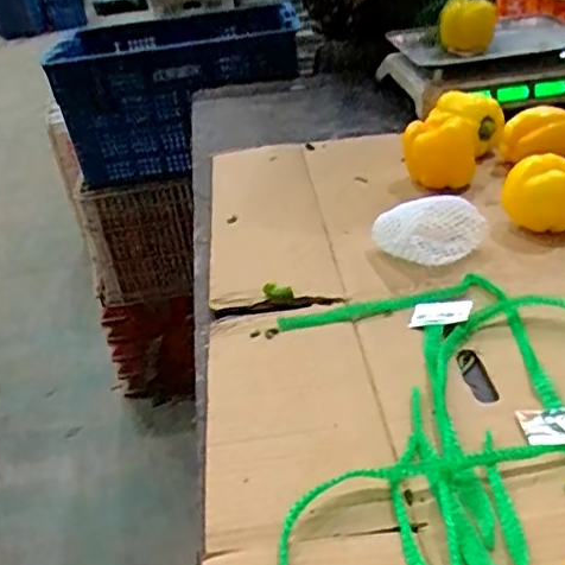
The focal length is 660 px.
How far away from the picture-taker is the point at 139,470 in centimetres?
182.3

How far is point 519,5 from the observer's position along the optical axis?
5.183 feet

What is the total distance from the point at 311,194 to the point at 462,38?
1.357ft

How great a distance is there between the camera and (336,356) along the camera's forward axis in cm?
61.5

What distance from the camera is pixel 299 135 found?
1.13 meters

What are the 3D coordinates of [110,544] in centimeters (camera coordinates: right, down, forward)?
(-40.9, 62.4, 157.3)

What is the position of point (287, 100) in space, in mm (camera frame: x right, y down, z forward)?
(10, -327, 1194)

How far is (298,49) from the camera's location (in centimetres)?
149.8

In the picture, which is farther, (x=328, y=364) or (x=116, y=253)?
(x=116, y=253)

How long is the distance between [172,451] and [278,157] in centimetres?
112.2

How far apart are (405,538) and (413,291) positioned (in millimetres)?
327

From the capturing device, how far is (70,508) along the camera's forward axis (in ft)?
5.59

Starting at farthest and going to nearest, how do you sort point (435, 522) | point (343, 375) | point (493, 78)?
point (493, 78), point (343, 375), point (435, 522)

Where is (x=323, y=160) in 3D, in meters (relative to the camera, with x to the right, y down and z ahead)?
(0.061, -0.180, 0.983)

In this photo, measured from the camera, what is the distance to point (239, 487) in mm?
497

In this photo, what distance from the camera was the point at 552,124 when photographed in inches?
34.82

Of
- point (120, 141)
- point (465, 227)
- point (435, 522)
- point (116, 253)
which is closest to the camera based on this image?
point (435, 522)

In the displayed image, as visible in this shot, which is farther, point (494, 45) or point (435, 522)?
point (494, 45)

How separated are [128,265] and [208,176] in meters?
0.88

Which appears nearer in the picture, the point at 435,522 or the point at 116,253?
the point at 435,522

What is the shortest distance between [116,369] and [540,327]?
5.297 ft

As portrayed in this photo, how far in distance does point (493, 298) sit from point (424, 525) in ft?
0.93

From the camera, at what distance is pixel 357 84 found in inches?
48.11
